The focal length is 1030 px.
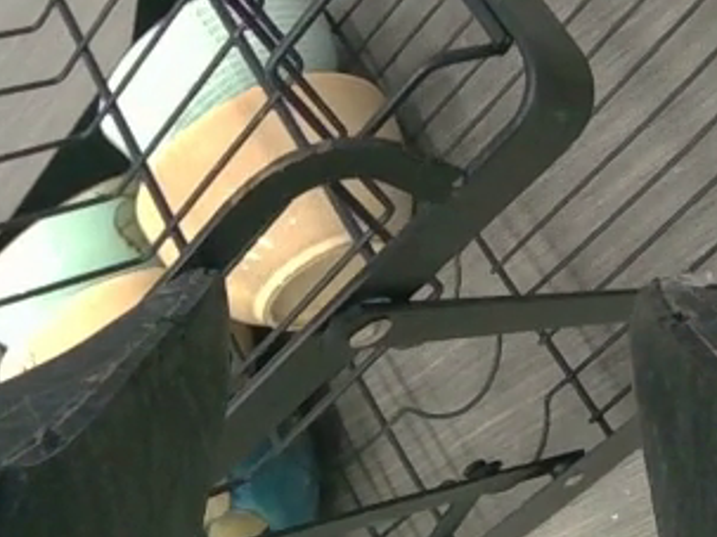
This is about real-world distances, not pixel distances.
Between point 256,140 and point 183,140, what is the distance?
0.104ft

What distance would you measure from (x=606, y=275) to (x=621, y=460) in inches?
2.82

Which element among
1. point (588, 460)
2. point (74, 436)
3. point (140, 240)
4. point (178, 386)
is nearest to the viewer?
point (74, 436)

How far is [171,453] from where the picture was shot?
12.4 centimetres

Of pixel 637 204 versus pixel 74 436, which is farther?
pixel 637 204

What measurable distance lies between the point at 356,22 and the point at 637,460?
0.24 meters

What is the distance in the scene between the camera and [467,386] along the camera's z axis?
0.45 metres

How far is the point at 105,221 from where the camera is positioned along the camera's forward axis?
17.77 inches

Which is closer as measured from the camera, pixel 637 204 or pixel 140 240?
pixel 637 204

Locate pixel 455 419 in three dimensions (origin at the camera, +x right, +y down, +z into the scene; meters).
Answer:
(0.044, 0.065, 0.453)

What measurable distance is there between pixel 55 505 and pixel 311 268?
0.29 metres

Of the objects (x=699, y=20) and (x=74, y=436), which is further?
(x=699, y=20)

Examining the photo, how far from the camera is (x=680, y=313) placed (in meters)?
0.12

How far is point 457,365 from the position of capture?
45.1 centimetres

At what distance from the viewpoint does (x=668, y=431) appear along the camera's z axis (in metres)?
0.12

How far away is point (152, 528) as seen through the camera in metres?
0.12

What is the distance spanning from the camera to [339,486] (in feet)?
1.64

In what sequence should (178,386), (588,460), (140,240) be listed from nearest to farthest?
(178,386)
(588,460)
(140,240)

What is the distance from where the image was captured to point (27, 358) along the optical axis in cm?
45.7

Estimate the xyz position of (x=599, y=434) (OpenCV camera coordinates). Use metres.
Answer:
(0.096, 0.065, 0.405)

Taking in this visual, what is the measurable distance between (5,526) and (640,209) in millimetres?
342

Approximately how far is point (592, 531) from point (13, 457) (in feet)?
1.17

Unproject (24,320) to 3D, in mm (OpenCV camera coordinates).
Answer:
(-140, 21, 451)
